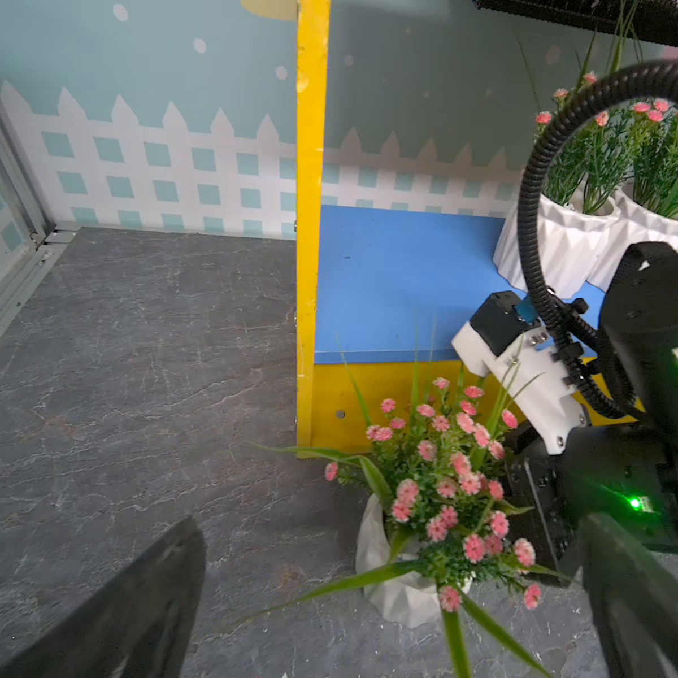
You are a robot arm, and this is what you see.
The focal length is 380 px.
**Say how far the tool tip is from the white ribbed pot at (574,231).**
About 29.7 centimeters

